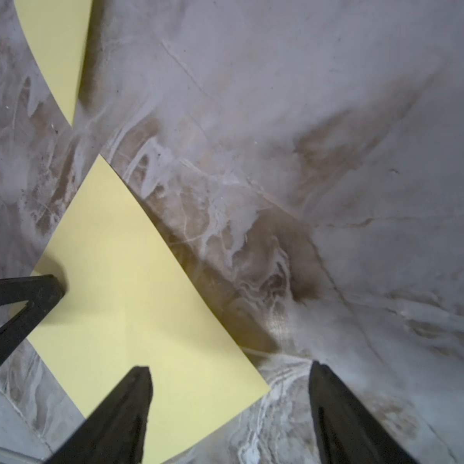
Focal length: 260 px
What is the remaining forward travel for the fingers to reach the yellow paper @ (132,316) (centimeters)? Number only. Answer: 5.6
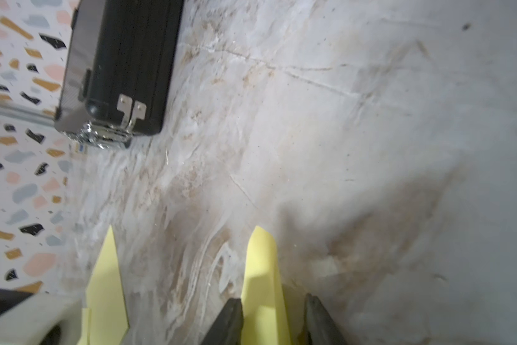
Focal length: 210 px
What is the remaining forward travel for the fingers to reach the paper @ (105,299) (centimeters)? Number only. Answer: 12.6
